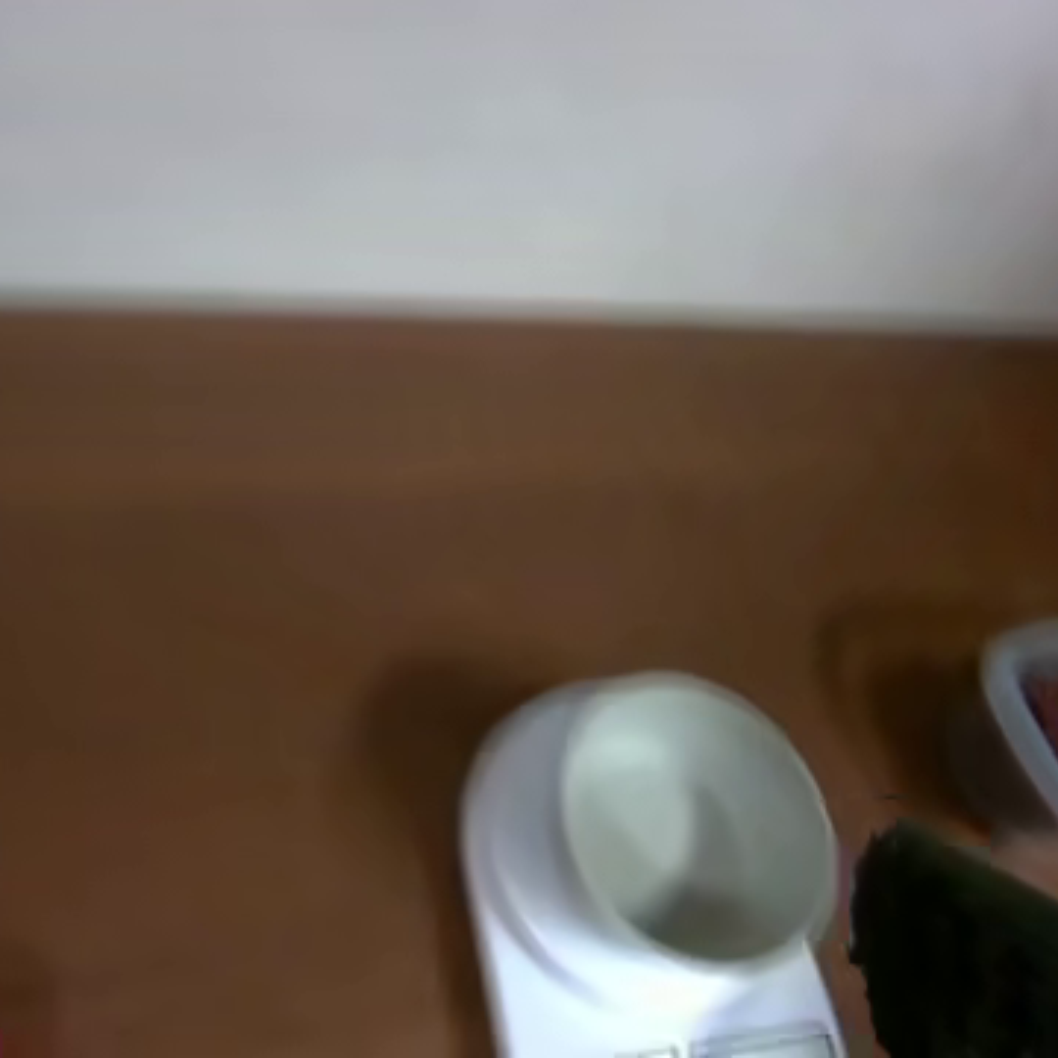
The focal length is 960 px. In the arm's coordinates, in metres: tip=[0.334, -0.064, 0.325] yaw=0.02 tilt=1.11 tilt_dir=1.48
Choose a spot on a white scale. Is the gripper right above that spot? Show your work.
White scale: at (586, 997)
Where the gripper would land: below the image
Error right in the image ≈ 0.140 m
Error up in the image ≈ 0.052 m
Image right, in the arm's axes = (cos(yaw), sin(yaw)) = (cos(0.02), sin(0.02)) = (1.000, 0.020)
Image up, in the arm's axes = (-sin(yaw), cos(yaw)) = (-0.020, 1.000)
Move = error right × image right + error up × image up = 0.140 × (1.000, 0.020) + 0.052 × (-0.020, 1.000) = (0.139, 0.055) m
Target = tip + move = (0.334, -0.064) + (0.139, 0.055) = (0.473, -0.009) m
Length of the move = √(0.139² + 0.055²) = 0.149 m
Lined up (within 0.02 m)? 0.149 ≥ 0.02, so no
